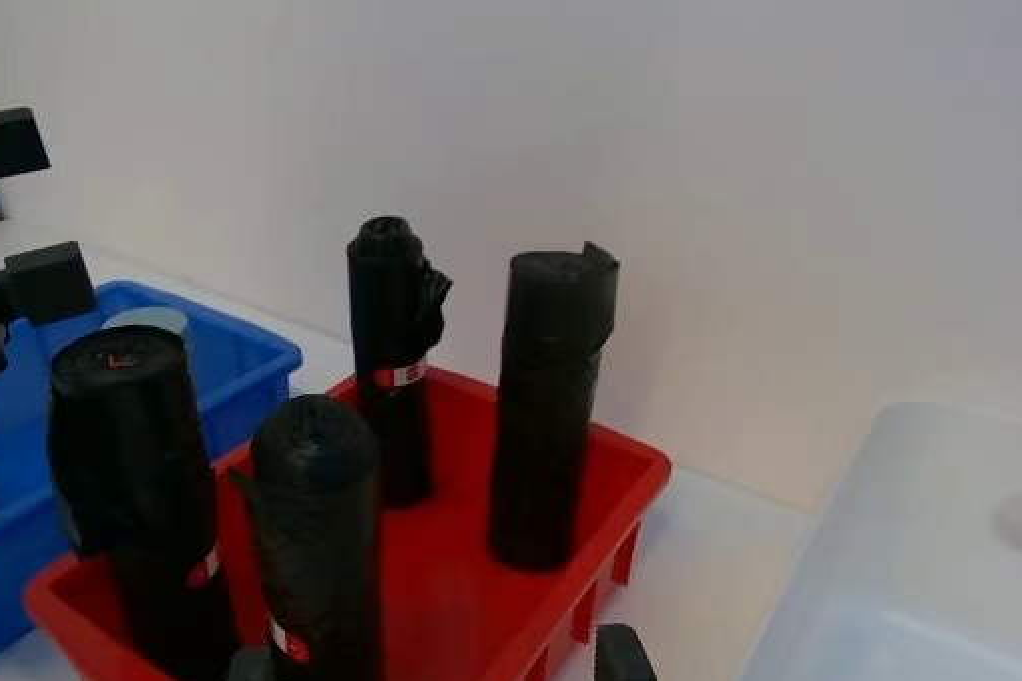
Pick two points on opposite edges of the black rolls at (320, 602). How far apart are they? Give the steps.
Real size: about 3.7 cm
Opposite edges: (267, 605), (381, 600)
Size in the image = sqrt((381 - 267)^2 + (605 - 600)^2) = 114 px
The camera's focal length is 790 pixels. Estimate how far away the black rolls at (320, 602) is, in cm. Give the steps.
Distance from the camera = focal length * real size / size in the image = 790 * 3.7 / 114 = 25.6 cm
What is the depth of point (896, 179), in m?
0.36
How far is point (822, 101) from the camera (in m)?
0.36
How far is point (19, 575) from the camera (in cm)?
35.9
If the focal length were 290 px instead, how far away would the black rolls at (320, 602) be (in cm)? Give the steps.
Distance from the camera = focal length * real size / size in the image = 290 * 3.7 / 114 = 9.4 cm
